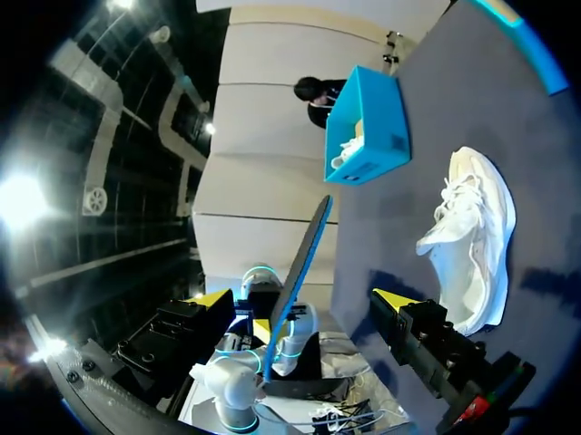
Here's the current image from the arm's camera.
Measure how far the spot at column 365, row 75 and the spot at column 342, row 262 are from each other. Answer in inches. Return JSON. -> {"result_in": 30.5}
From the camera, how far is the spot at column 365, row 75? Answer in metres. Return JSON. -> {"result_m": 0.405}
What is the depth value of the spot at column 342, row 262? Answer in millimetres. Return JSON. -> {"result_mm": 884}
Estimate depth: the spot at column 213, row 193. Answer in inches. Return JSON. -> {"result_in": 65.6}
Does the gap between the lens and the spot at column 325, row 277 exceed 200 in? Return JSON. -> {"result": false}
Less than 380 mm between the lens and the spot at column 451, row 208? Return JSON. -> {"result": true}
